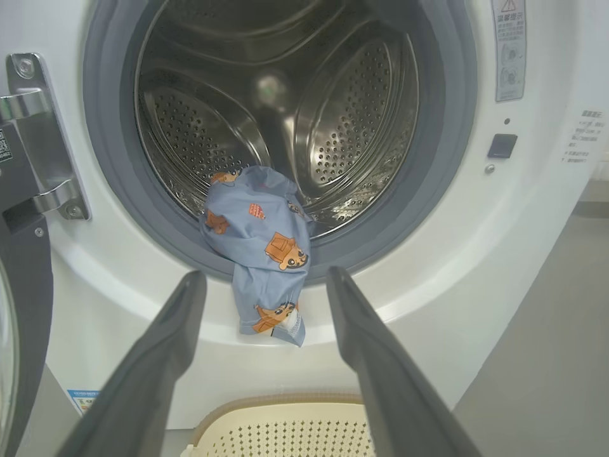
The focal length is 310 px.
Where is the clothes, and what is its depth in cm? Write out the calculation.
Position in the image: (257, 232)
Opposite edges: (219, 254), (310, 256)
Apparent span = √((310 - 219)² + (256 - 254)²) = 91 px
Real span ≈ 10.0 cm
Distance = focal length · real span / apparent span = 310 · 10.0 / 91 = 34.1 cm
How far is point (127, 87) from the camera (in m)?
0.259
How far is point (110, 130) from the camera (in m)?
0.263
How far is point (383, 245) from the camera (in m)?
0.336
